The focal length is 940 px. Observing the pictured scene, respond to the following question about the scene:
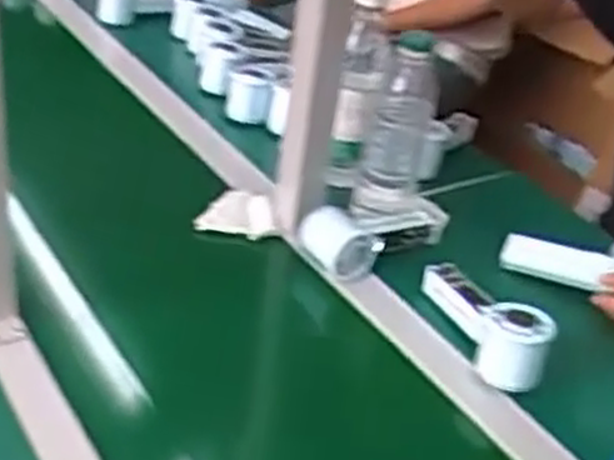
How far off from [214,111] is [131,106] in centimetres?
10.8

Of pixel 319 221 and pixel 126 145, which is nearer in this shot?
pixel 319 221

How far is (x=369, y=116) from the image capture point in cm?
102.5

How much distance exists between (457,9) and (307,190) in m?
0.71

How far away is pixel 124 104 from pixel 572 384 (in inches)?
26.51

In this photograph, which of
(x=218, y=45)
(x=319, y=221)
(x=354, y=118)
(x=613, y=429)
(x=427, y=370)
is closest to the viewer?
(x=613, y=429)

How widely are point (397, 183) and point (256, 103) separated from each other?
0.816 ft

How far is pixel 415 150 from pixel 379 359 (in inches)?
8.47

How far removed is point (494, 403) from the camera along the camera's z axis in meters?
0.83

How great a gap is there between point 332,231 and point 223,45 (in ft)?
1.34

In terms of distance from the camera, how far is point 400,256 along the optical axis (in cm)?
96.6

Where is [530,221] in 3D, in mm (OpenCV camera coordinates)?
(241, -9, 1059)

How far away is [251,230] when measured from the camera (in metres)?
0.95

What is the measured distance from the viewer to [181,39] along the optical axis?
1.31 metres

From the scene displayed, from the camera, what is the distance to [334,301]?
0.93m

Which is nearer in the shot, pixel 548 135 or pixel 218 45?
pixel 218 45

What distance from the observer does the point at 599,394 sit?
0.82 meters

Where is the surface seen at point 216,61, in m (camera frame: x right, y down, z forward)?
(-0.114, -0.214, 1.195)

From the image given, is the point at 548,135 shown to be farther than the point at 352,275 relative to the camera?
Yes

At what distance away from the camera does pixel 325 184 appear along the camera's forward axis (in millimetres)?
1087

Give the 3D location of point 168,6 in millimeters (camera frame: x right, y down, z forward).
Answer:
(-206, -333, 1392)

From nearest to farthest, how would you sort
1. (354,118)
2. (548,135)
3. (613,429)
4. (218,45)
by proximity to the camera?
(613,429)
(354,118)
(218,45)
(548,135)

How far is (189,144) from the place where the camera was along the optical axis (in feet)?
3.66
